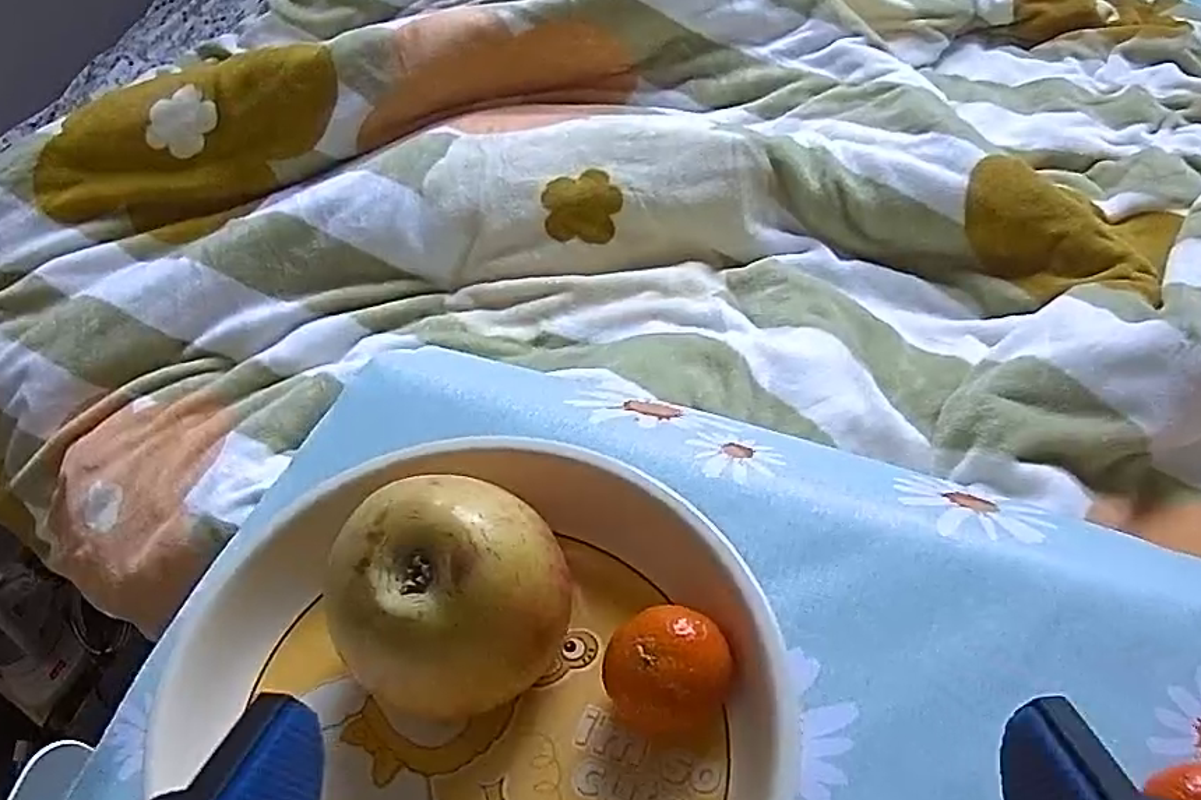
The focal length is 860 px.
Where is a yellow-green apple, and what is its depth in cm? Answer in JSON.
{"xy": [451, 601], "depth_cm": 21.7}
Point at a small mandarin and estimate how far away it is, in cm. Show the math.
Location: (668, 670)
Edges: (639, 734), (697, 611)
Apparent size = sqrt((697 - 639)**2 + (734 - 611)**2) = 136 px
Physical size ~ 3.9 cm
Distance = focal length * physical size / apparent size = 860 * 3.9 / 136 = 24.7 cm
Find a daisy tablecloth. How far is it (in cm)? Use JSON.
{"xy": [933, 635], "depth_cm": 25.9}
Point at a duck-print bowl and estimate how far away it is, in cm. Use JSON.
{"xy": [765, 635], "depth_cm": 22.8}
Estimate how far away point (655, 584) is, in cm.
26.9
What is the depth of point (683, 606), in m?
0.240
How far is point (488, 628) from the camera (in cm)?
22.1
